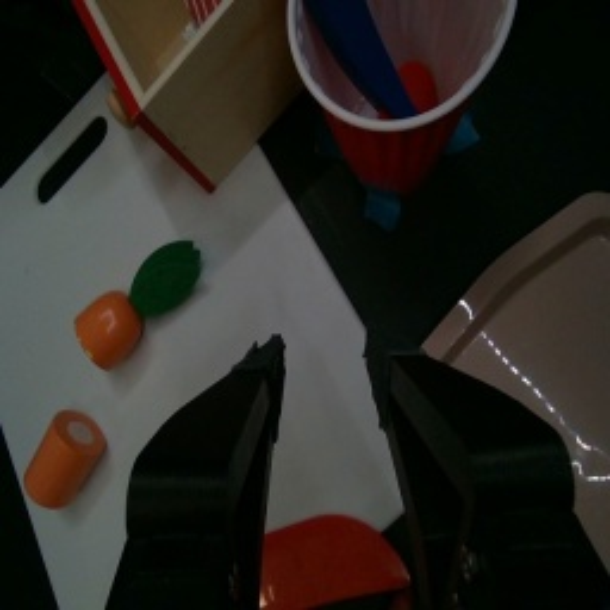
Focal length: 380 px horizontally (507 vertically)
> Work out how far the red cup located at [387, 158] is from the camera's viewpoint. (in cm) Format: JSON
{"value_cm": 19.0}
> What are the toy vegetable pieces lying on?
A white board
> What distance is the green leaf located at [163, 277] from the camera at? (in cm) Format: JSON
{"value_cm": 26.5}
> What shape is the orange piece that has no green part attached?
It is shaped like a short cylinder.
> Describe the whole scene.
A black two-fingered gripper reaches over a white board holding orange toy carrot pieces, one with a green leafy top. A wooden box with red edges and a red cup with a white rim are at the top, and a beige tray is on the right. A red object is partly visible between the gripper's fingers at the bottom.
> Estimate the camera's range to the orange cylinder located at [67, 458]. (in cm) Format: JSON
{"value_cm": 25.6}
> How far is the point at [284, 554] from where the picture was taken? (in cm) Format: JSON
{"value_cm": 23.6}
